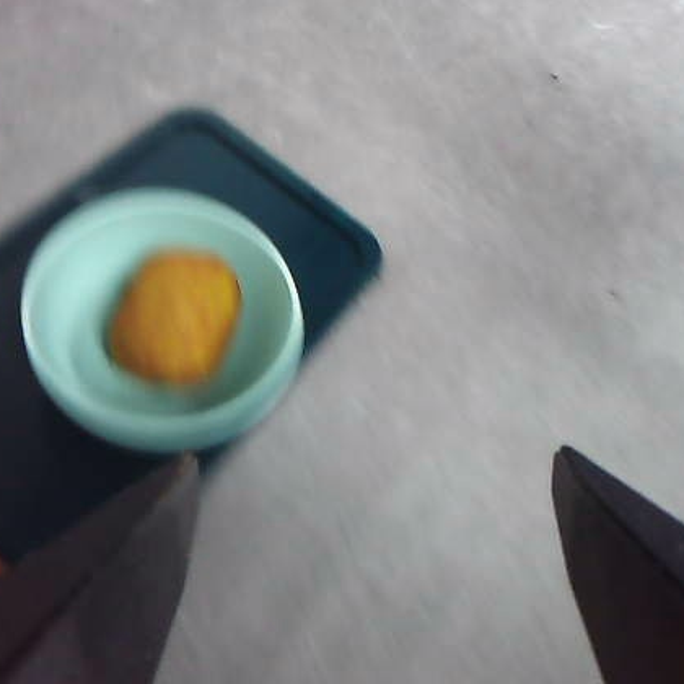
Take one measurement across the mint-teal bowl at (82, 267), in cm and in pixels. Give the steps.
Physical size ≈ 12.2 cm
Edges: (21, 320), (302, 320)
Apparent size = 302 - 21 = 281 px
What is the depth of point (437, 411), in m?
0.419
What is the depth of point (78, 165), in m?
0.436
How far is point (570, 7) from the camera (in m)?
0.654
